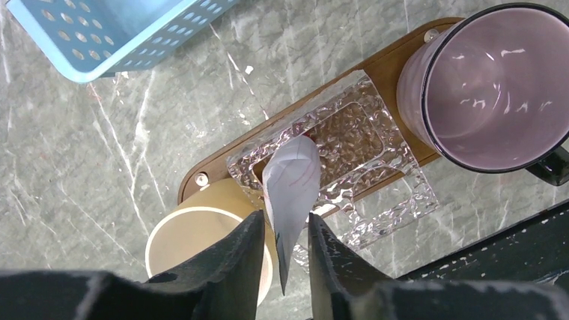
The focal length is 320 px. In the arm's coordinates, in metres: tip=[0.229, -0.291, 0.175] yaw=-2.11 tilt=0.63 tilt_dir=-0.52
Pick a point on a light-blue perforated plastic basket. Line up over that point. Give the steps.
Light-blue perforated plastic basket: pixel (100, 37)
Where the gripper would land: (286, 219)
Error right in the image ≈ -0.157 m
Error up in the image ≈ 0.101 m
Image right, in the arm's axes = (cos(yaw), sin(yaw)) = (cos(-2.11), sin(-2.11)) = (-0.513, -0.858)
Image up, in the arm's axes = (-sin(yaw), cos(yaw)) = (0.858, -0.513)
Move = error right × image right + error up × image up = -0.157 × (-0.513, -0.858) + 0.101 × (0.858, -0.513) = (0.167, 0.083) m
Goal = tip + move = (0.229, -0.291) + (0.167, 0.083) = (0.396, -0.208) m
Length of the move = √(0.167² + 0.083²) = 0.186 m
Lined up before moving (within 0.02 m)? 0.186 ≥ 0.02, so no
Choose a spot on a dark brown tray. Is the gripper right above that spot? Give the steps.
Dark brown tray: pixel (382, 65)
Where the gripper would land: (286, 219)
Error right in the image ≈ 0.068 m
Error up in the image ≈ 0.079 m
Image right, in the arm's axes = (cos(yaw), sin(yaw)) = (cos(-2.11), sin(-2.11)) = (-0.513, -0.858)
Image up, in the arm's axes = (-sin(yaw), cos(yaw)) = (0.858, -0.513)
Move = error right × image right + error up × image up = 0.068 × (-0.513, -0.858) + 0.079 × (0.858, -0.513) = (0.033, -0.099) m
Goal = tip + move = (0.229, -0.291) + (0.033, -0.099) = (0.262, -0.390) m
Length of the move = √(0.033² + (-0.099)²) = 0.104 m
Lined up (within 0.02 m)? 0.104 ≥ 0.02, so no
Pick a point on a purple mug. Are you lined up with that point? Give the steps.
Purple mug: pixel (495, 85)
Where the gripper would land: (286, 219)
Error right in the image ≈ 0.150 m
Error up in the image ≈ 0.064 m
Image right, in the arm's axes = (cos(yaw), sin(yaw)) = (cos(-2.11), sin(-2.11)) = (-0.513, -0.858)
Image up, in the arm's axes = (-sin(yaw), cos(yaw)) = (0.858, -0.513)
Move = error right × image right + error up × image up = 0.150 × (-0.513, -0.858) + 0.064 × (0.858, -0.513) = (-0.022, -0.162) m
Goal = tip + move = (0.229, -0.291) + (-0.022, -0.162) = (0.207, -0.453) m
Length of the move = √((-0.022)² + (-0.162)²) = 0.163 m
Lined up (within 0.02 m)? 0.163 ≥ 0.02, so no
